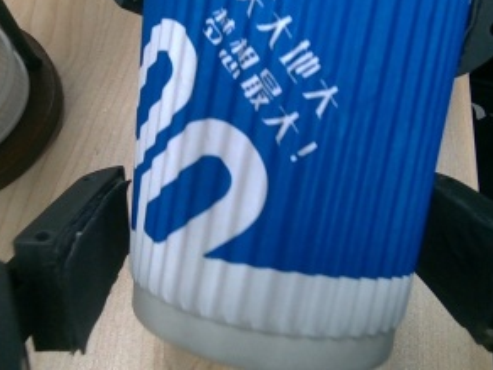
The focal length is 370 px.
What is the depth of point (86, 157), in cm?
18.0
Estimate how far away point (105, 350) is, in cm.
14.8
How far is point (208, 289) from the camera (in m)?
0.059
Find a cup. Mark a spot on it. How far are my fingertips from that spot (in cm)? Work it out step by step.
Where the fingertips would meet: pixel (256, 191), depth ≈ 11.4 cm
Cup: pixel (289, 134), depth ≈ 5.5 cm
Ahead = object depth - fingertip depth = 5.5 - 11.4 = -5.9 cm
Right of the fingertips ≈ 0.0 cm
Down from the fingertips ≈ -1.2 cm
Total distance = sqrt(ahead^2 + right^2 + down^2) = sqrt((-5.9)^2 + 0.0^2 + (-1.2)^2) = 6.0 cm
